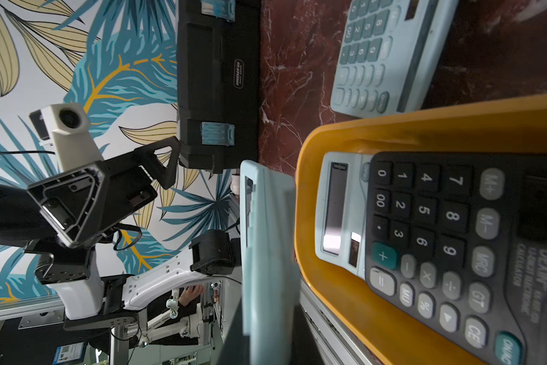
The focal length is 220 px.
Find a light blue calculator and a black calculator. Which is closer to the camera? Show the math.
Light blue calculator: pixel (401, 15), depth ≈ 18.9 cm
Black calculator: pixel (480, 224), depth ≈ 13.3 cm
Comparison: 13.3 < 18.9
Answer: black calculator
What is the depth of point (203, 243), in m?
0.49
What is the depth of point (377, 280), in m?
0.20
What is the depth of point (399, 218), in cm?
17.6
